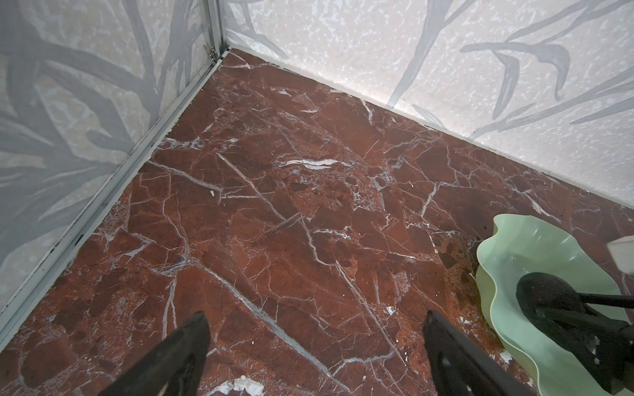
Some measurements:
1. Suppose the lens faces north horizontally: is the dark avocado at pixel (541,291) more to the east or west of the image centre? Format: JSON
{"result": "east"}
2. If the robot grabbed at the view's centre and missed the dark avocado at pixel (541,291), which way should the next attempt move, left or right? Format: JSON
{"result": "right"}
3. If this photo were printed on thin paper and viewed from the printed side, on which side would the bowl at pixel (504,261) be: left or right? Format: JSON
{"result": "right"}
